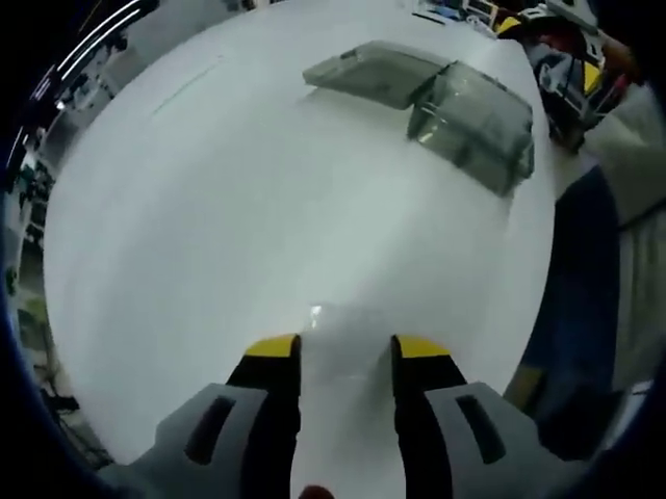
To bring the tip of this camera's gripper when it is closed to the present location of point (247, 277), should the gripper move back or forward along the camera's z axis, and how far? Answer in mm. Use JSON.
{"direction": "forward", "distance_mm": 21}

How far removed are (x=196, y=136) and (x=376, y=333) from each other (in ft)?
0.879

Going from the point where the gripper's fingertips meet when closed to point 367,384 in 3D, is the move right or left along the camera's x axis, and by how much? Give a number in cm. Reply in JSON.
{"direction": "right", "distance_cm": 1.9}

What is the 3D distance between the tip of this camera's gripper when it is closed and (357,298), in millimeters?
25

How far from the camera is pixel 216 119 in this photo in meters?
0.200

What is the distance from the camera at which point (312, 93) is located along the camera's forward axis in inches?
8.25

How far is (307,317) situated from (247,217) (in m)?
0.087

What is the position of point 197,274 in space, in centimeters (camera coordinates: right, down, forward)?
(-11.3, 2.5, 14.4)

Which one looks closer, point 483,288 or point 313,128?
point 483,288

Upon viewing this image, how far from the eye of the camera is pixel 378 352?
13.0 cm

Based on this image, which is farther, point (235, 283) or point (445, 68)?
point (445, 68)

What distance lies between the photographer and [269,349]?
3.50 inches

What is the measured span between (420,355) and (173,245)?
0.198 m

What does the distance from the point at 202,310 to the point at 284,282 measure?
0.230ft

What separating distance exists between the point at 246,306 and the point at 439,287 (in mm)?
136

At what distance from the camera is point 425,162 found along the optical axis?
0.584 feet

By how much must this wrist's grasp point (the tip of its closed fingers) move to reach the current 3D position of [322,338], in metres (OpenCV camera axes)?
(-0.011, 0.011, 0.009)

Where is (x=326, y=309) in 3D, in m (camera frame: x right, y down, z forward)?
(-0.011, 0.043, 0.139)

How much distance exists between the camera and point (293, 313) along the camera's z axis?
0.138 m

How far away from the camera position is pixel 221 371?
122 millimetres

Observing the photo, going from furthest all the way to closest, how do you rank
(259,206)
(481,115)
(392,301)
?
(481,115) > (259,206) > (392,301)

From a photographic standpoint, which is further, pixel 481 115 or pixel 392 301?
pixel 481 115

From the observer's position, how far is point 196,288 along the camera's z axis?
140mm

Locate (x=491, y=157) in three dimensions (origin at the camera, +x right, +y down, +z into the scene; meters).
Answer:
(0.123, -0.070, 0.142)

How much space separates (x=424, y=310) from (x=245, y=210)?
0.498ft

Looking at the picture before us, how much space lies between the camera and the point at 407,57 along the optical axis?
0.219m

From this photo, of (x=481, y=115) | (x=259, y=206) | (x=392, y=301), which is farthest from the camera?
(x=481, y=115)
